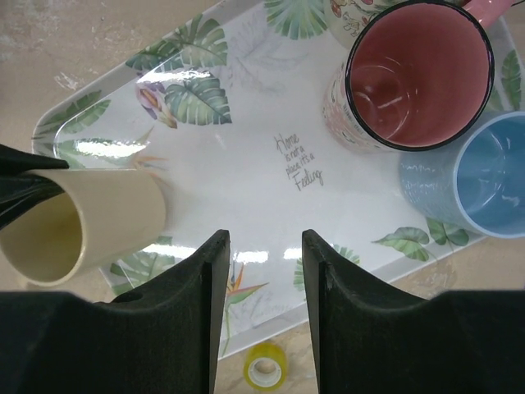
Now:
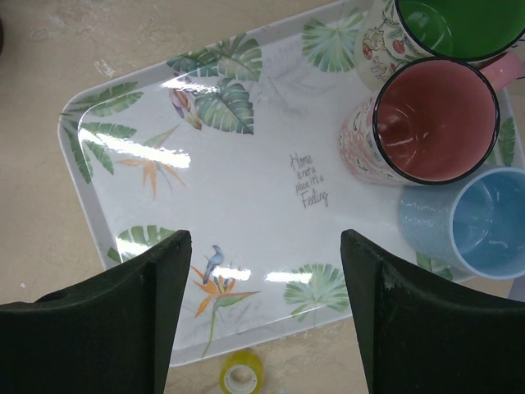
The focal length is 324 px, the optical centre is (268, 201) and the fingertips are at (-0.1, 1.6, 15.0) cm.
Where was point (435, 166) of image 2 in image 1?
[430, 125]
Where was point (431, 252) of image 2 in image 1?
[439, 216]
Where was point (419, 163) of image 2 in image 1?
[412, 124]
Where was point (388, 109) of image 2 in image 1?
[370, 68]
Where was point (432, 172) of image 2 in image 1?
[426, 133]
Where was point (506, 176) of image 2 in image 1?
[513, 121]
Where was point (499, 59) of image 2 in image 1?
out of view
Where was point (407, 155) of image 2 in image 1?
[399, 116]
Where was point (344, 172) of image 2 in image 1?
[335, 146]
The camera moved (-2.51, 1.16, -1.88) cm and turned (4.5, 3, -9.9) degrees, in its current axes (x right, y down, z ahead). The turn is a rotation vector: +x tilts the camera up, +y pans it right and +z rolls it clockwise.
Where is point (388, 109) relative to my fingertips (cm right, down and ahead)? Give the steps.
In image 1: (370, 68)
Lens distortion: small
Without the rotation = (370, 68) rotated by (-4.5, -3, 9.9) degrees = (368, 116)
Shift in x = 368 - 388 = -20 px
Pixels from centre = 368 - 268 = 100 px
Depth = (focal length * move right - pixels from centre * move ahead) / shift = (324 * (-2.51) - 100 * (-1.88)) / (-20) = (-813.24 - (-188)) / (-20) = -625.24 / (-20) = 31.3 cm
Right of the camera: about 11.7 cm
Down from the camera: about -8.9 cm
Offset = (right, down, depth) - fingertips = (11.7, -8.9, 31.3) - (-0.1, 1.6, 15.0) = (11.8, -10.5, 16.3) cm
Between the fingers? no
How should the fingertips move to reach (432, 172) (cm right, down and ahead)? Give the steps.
In image 1: (426, 133)
Lens distortion: small
Without the rotation = (426, 133) rotated by (-4.5, -3, 9.9) degrees = (411, 186)
Shift in x = 411 - 432 = -21 px
Pixels from centre = 411 - 268 = 143 px
Depth = (focal length * move right - pixels from centre * move ahead) / shift = (324 * (-2.51) - 143 * (-1.88)) / (-21) = (-813.24 - (-268.84)) / (-21) = -544.4 / (-21) = 25.9 cm
Right of the camera: about 13.3 cm
Down from the camera: about -2.3 cm
Offset = (right, down, depth) - fingertips = (13.3, -2.3, 25.9) - (-0.1, 1.6, 15.0) = (13.4, -3.9, 10.9) cm
Between the fingers? no
